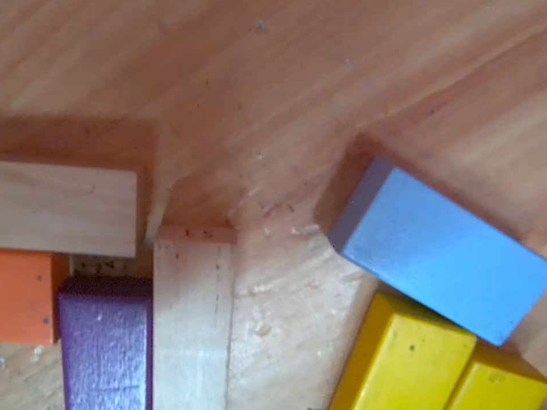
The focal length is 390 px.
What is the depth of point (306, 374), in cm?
14.2
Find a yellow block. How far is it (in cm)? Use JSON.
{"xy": [408, 361], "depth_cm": 12.4}
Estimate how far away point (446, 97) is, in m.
0.117
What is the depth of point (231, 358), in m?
0.141
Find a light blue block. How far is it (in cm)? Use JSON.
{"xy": [404, 232], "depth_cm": 11.2}
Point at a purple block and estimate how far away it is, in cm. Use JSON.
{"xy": [104, 306], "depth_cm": 12.0}
